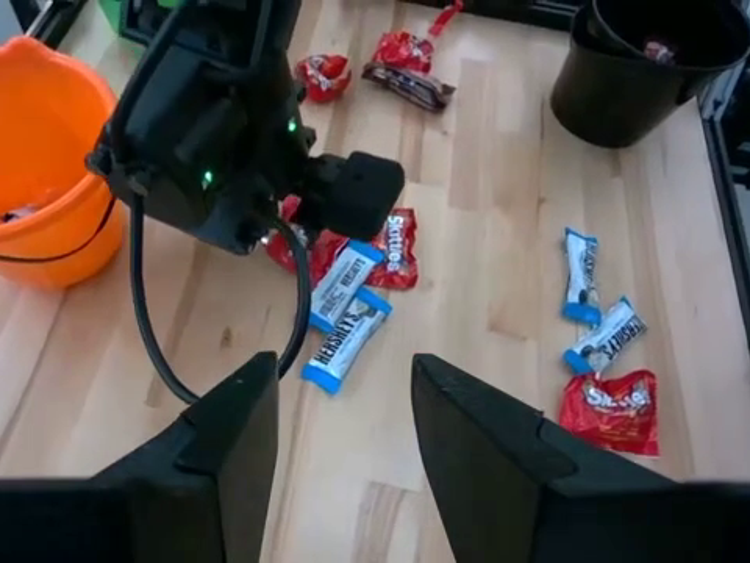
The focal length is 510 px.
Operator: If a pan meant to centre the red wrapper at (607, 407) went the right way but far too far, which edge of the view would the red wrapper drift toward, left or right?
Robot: left
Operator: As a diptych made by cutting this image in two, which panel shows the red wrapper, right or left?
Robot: right
